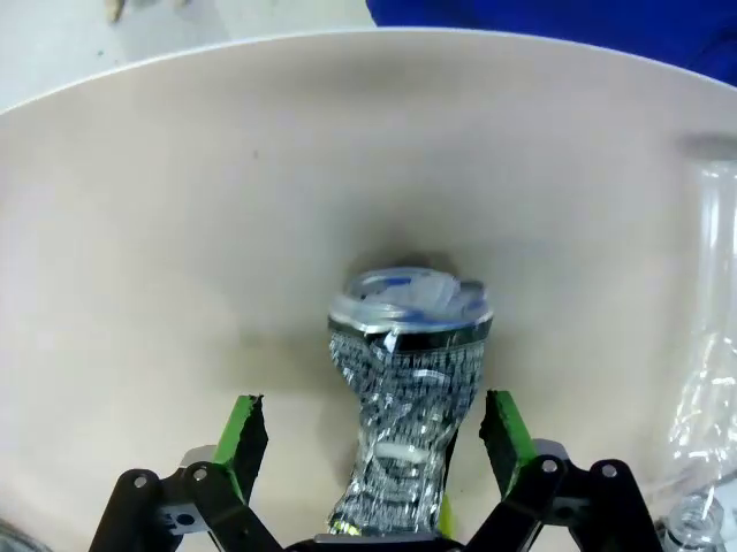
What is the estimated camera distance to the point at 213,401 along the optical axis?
0.180 meters

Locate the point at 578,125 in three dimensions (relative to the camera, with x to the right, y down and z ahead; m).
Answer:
(0.087, -0.066, 0.149)

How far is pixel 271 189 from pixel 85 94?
0.337ft

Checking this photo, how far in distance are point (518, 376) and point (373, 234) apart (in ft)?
0.303

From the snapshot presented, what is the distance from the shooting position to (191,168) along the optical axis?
0.153 meters

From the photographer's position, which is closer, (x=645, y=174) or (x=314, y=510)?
(x=645, y=174)

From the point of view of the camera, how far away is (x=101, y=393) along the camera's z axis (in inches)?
7.08

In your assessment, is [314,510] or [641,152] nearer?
[641,152]

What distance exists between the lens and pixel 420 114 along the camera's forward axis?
0.149 m

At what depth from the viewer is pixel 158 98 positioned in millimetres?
145

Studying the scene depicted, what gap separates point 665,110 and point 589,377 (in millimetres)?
134

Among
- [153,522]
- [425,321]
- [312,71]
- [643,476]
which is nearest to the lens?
[153,522]

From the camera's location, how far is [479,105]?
0.485 ft

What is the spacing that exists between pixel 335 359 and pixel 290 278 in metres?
0.046

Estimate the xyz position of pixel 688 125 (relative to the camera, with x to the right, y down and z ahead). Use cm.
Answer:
(15.4, -7.6, 14.7)

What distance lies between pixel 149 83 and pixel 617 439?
291mm

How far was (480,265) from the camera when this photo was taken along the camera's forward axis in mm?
164

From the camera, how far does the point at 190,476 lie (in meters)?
0.094

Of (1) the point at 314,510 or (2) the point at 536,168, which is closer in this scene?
(2) the point at 536,168

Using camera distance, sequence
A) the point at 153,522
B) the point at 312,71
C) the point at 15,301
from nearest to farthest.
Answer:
the point at 153,522 < the point at 312,71 < the point at 15,301

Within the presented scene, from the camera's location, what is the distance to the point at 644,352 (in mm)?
176

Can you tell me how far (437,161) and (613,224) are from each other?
0.084 m

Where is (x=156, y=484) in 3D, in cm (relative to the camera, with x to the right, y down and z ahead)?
(-5.6, 5.3, 9.1)
